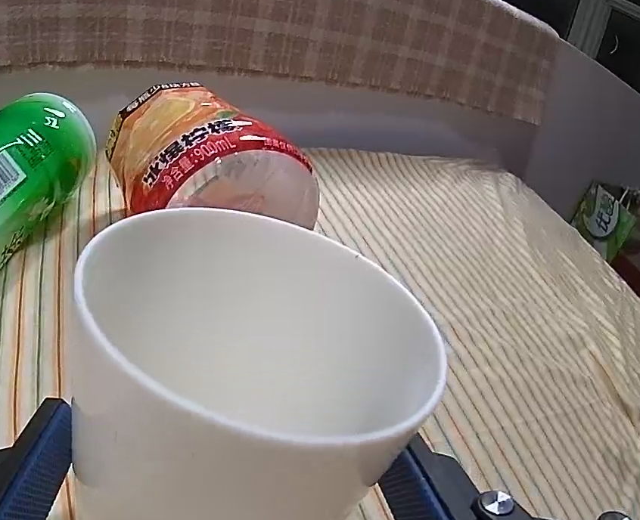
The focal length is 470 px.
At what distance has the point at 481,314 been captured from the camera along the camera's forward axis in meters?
0.285

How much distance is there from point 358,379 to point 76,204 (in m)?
0.217

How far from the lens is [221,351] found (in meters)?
0.119

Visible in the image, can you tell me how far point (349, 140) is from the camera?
442mm

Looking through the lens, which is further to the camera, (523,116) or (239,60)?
(523,116)

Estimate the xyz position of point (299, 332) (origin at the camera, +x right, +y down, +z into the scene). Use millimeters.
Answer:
(-5, 18, 117)

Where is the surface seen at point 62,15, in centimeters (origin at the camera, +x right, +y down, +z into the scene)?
(-16.4, -17.3, 25.1)

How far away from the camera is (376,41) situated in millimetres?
384

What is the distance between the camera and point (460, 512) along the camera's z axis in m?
0.074

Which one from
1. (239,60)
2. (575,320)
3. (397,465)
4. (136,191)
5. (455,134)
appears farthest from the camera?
(455,134)

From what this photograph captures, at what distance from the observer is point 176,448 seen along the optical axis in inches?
2.41

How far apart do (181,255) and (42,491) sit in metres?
0.062

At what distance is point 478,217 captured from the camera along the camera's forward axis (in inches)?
15.36

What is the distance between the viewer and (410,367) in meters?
0.094

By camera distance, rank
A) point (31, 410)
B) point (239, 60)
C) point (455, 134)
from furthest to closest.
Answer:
point (455, 134) → point (239, 60) → point (31, 410)

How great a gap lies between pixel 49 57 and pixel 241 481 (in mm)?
318

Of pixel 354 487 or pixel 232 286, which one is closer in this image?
pixel 354 487

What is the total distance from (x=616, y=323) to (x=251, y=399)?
341 mm

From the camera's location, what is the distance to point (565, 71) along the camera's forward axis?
0.533 meters

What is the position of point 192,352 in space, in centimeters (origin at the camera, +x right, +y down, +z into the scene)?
(-3.3, 2.4, 11.6)

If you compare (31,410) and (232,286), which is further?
(31,410)

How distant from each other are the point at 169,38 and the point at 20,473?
314 mm
